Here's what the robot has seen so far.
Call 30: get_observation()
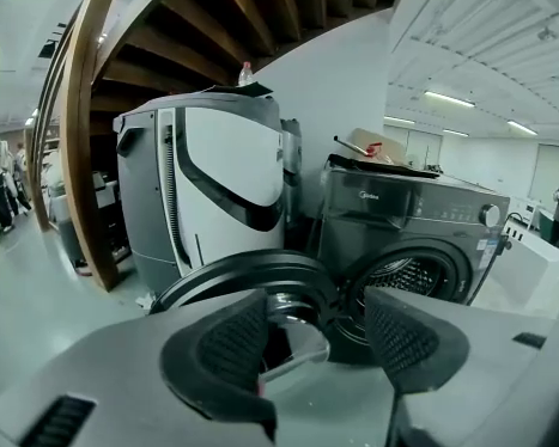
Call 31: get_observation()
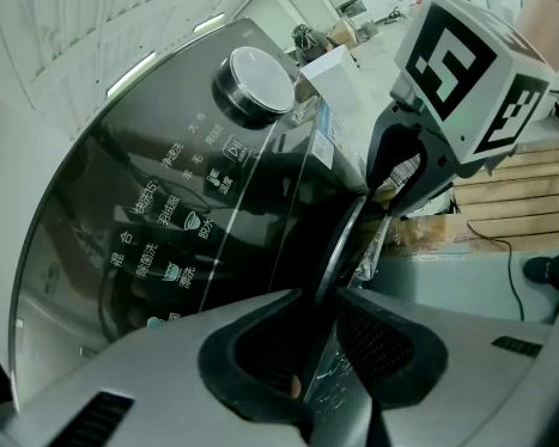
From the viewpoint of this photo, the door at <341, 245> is 5 in away.
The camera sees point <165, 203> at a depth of 3 in.
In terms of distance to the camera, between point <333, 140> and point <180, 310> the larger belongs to point <333, 140>.
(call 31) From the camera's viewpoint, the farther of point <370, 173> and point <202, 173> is point <370, 173>.
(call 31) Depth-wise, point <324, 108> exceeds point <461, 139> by 5 in.
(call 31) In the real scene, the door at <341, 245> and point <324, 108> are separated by 7 in, point to point.
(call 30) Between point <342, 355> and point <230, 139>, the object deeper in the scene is point <342, 355>.
